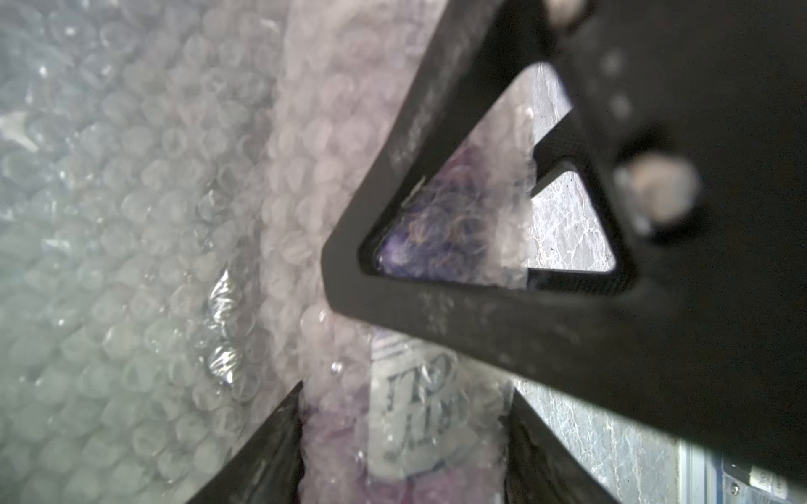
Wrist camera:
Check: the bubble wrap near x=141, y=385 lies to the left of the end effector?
yep
